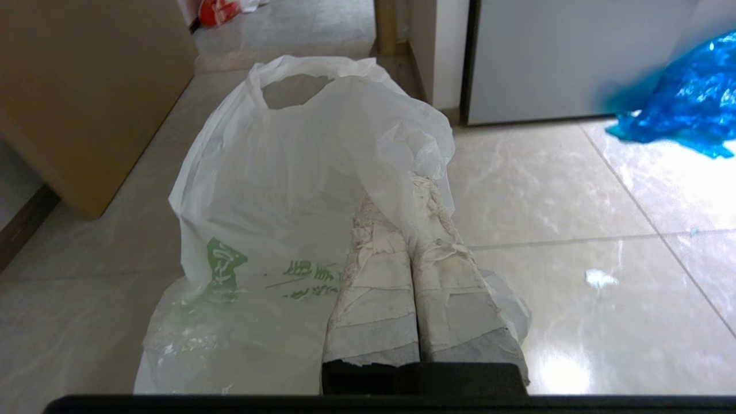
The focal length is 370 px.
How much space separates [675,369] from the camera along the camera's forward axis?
0.720m

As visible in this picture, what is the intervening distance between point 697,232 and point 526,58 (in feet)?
2.177

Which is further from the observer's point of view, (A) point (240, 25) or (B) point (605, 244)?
(A) point (240, 25)

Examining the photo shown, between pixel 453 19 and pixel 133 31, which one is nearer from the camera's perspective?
pixel 453 19

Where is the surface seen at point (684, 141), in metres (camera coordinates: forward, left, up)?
(1.186, -1.019, 0.221)

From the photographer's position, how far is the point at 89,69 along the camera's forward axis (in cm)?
115.8

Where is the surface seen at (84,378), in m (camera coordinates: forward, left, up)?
(0.805, 0.623, -0.369)

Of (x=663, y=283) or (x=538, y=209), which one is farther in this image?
(x=538, y=209)

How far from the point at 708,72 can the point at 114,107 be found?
6.385ft

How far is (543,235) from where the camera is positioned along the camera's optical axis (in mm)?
973

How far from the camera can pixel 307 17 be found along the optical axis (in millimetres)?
2288

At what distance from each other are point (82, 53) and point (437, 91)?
1125 millimetres

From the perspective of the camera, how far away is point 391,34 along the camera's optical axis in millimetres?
1730

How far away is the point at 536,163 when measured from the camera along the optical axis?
117.0cm

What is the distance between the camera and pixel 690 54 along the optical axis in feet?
3.881

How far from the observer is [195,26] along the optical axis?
2.290 m

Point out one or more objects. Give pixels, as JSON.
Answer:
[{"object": "trash bag", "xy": [276, 190]}]

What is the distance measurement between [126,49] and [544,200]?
152.2cm
